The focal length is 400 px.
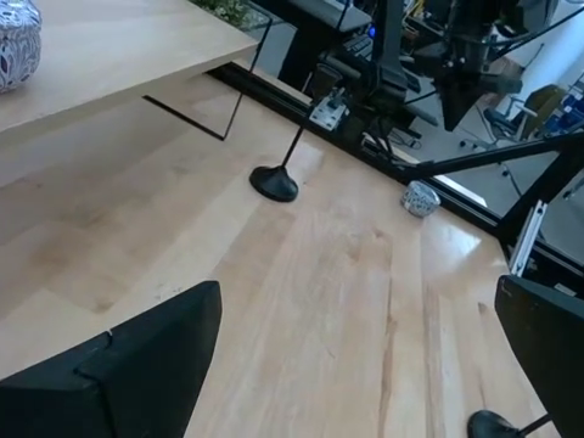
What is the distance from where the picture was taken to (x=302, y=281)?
419 millimetres

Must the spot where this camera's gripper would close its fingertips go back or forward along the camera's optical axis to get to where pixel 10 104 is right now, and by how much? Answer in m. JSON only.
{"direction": "forward", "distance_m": 0.093}

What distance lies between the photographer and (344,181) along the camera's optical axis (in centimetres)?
64.8

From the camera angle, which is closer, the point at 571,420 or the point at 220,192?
the point at 571,420

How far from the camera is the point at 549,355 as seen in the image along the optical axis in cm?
8.2

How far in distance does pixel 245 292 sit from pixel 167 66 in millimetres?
206

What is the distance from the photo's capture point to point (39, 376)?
0.061m

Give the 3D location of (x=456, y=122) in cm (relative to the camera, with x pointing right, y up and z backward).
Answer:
(26.3, 15.4, -61.0)

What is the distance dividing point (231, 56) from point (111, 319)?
0.284 meters

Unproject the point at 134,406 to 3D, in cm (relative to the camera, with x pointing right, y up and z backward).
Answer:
(-2.7, -3.2, -6.9)

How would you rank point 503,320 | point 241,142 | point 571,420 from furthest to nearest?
point 241,142
point 503,320
point 571,420

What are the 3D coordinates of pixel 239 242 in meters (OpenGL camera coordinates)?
(-0.056, -0.025, -0.426)

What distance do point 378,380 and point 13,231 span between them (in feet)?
1.096

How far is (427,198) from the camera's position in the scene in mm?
660

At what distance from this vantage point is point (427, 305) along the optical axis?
481mm

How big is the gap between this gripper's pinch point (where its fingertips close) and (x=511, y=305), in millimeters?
40

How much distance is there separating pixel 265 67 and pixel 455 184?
608mm

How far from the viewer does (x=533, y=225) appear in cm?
69.0

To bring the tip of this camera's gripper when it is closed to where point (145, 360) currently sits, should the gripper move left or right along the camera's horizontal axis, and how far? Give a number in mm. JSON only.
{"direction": "left", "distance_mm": 44}

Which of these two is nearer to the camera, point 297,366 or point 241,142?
point 297,366

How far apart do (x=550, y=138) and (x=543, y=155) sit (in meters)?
0.060

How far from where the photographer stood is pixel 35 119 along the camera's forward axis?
203 millimetres

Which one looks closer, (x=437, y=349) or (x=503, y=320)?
(x=503, y=320)

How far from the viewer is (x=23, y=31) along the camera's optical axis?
19.0cm

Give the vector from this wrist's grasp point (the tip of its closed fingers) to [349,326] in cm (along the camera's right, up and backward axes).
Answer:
(4.1, -8.9, -28.9)

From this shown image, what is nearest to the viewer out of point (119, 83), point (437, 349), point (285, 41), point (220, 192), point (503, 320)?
point (503, 320)

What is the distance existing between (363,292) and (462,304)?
0.551ft
